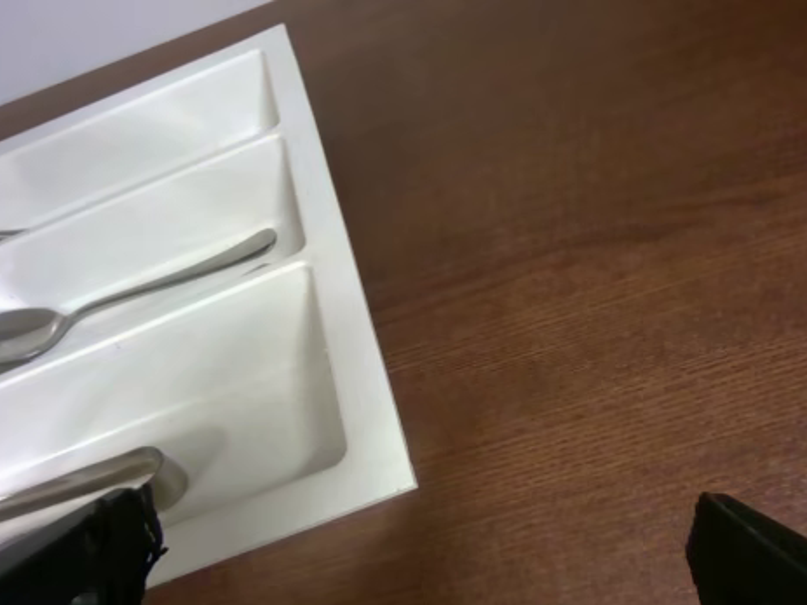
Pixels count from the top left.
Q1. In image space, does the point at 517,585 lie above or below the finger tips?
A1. Below.

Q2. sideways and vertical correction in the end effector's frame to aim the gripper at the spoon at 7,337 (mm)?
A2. Left: 224 millimetres, down: 69 millimetres.

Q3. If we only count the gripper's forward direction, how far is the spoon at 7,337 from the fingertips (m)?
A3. 0.200 metres.

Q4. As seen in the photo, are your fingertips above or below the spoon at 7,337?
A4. Below.

